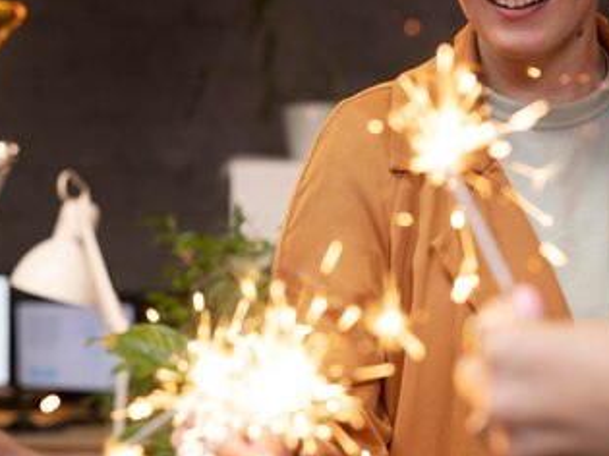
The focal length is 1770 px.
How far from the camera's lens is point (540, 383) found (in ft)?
3.67

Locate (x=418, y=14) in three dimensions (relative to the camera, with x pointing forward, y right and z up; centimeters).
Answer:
(682, 43, 81)

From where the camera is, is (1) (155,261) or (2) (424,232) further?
(1) (155,261)

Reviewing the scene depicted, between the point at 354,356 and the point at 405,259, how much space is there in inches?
5.8

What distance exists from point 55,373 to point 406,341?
14.7 feet

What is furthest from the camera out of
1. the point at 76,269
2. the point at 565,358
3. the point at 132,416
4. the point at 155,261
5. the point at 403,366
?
the point at 155,261

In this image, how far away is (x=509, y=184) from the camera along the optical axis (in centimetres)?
221

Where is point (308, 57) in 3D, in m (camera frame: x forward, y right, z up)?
(6.83, 0.01, 0.66)

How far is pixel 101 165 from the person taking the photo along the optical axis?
22.3 ft

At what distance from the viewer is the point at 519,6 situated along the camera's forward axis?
215 cm

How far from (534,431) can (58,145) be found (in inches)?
229

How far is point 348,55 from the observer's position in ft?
22.3

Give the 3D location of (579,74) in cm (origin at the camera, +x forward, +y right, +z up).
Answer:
(225, 34, 19)

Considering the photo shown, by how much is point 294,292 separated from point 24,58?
485 cm

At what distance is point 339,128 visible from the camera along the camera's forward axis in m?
2.23

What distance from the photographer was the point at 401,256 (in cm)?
215

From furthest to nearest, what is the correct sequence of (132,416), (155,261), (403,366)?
(155,261), (132,416), (403,366)

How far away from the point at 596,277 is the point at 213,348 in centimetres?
62

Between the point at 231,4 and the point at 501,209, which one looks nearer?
the point at 501,209

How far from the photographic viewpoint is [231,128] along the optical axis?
6824 mm

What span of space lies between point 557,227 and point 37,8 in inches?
192

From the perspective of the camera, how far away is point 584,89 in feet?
7.43

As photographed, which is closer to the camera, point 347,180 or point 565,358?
point 565,358
